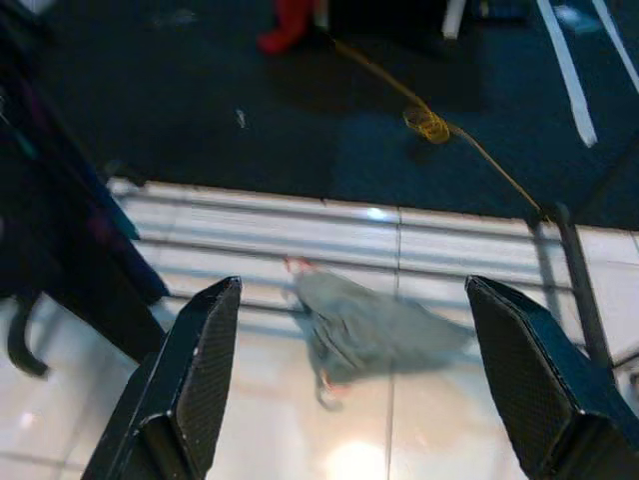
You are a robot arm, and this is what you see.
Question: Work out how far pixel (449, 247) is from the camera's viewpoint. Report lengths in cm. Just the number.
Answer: 92.1

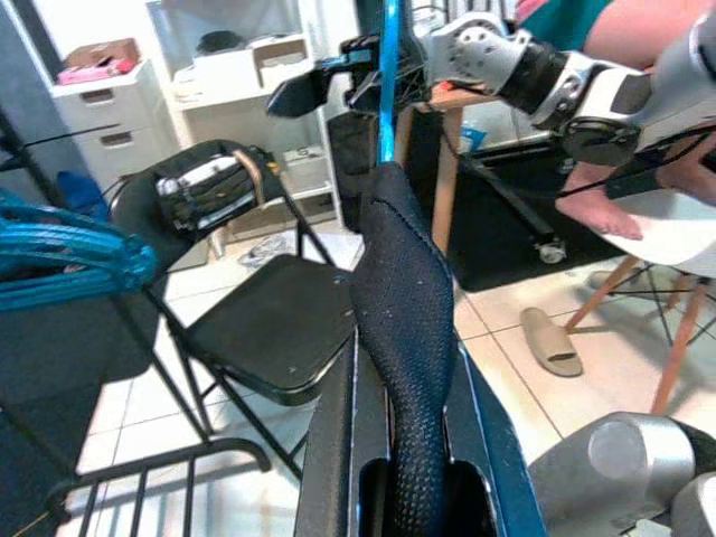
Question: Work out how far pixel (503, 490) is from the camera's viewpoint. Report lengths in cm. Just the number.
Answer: 6.2

